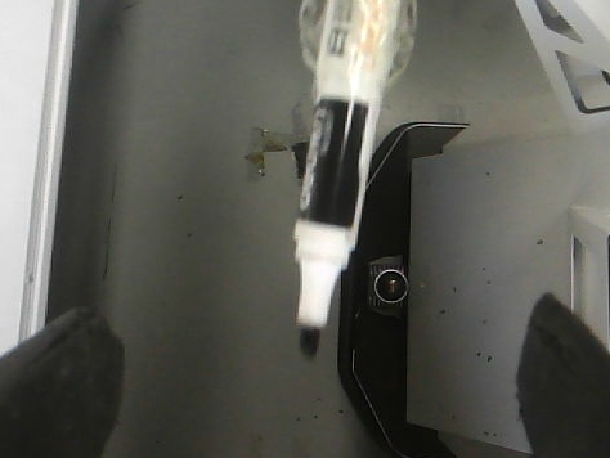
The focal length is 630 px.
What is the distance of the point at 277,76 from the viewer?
1.10 meters

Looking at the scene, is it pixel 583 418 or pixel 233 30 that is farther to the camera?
pixel 233 30

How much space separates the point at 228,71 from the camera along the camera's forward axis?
3.609 feet

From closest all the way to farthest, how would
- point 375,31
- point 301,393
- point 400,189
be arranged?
point 375,31, point 400,189, point 301,393

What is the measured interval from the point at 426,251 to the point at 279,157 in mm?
362

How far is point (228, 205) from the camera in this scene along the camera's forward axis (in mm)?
1081

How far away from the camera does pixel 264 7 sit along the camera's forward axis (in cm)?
111.0

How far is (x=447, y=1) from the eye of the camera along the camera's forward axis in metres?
1.11

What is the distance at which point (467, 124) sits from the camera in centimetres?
100.0

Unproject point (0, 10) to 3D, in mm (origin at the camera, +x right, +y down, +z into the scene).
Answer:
(-192, -138, 405)

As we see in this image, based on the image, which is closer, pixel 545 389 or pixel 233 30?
pixel 545 389

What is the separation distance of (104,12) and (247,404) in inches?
28.30

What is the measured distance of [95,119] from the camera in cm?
109.7

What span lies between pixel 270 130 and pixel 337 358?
404mm

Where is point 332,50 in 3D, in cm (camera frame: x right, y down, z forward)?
(0.6, -4.1, 14.5)

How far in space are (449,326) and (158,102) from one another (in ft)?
2.10

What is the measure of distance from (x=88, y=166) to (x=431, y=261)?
61.9cm

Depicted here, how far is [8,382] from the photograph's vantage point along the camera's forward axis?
0.09m

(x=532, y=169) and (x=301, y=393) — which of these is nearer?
(x=532, y=169)

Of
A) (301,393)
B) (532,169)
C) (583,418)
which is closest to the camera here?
(583,418)

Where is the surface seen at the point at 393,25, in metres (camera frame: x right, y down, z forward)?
(0.021, -0.049, 0.150)

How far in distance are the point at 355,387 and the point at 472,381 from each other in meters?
0.35

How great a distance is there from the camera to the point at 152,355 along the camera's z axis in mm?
1063
